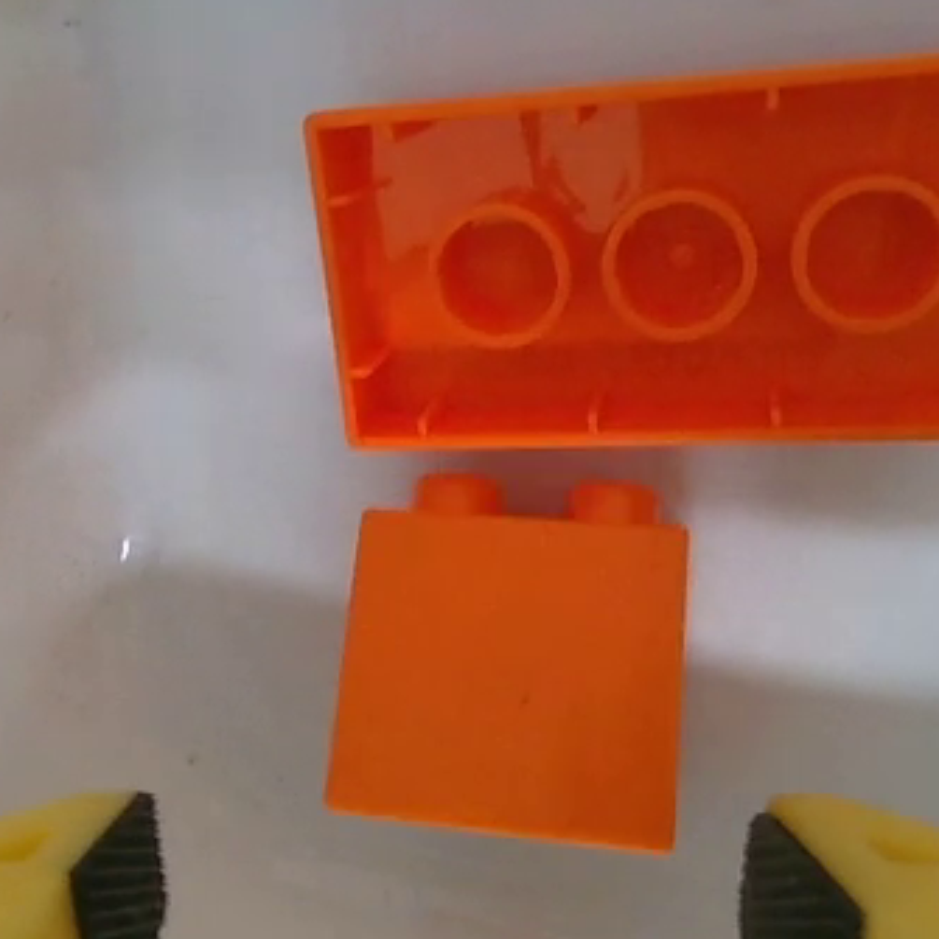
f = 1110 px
- Which side should I shove the long brick at (704, 256) from, right or left, so it slides out of the frame across the closer side edge?
= left
- To push the long brick at (704, 256) off the farther of the photo's left and right edges, which side of it do I poke, right or left?
= right
- With y measured downward from the top of the image, whose center has the higher y number, the small brick at (511, 671) or the long brick at (704, 256)?
= the small brick
